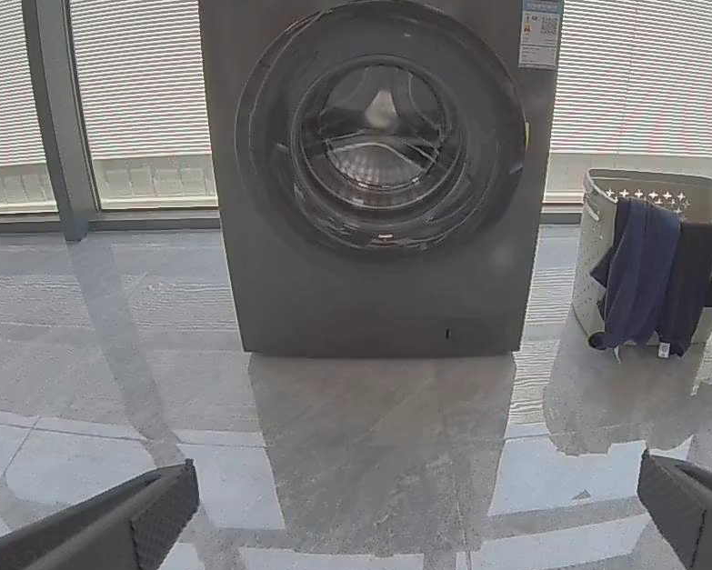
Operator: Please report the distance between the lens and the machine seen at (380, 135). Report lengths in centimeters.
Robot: It's 75.7 cm away.
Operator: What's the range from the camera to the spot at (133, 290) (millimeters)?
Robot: Around 1268 mm.
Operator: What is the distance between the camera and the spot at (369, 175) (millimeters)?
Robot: I'd estimate 793 mm.
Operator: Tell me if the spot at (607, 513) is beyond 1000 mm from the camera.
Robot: no
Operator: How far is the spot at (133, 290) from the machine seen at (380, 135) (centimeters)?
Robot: 87.5 cm or so.
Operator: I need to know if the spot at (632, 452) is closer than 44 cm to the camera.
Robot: no
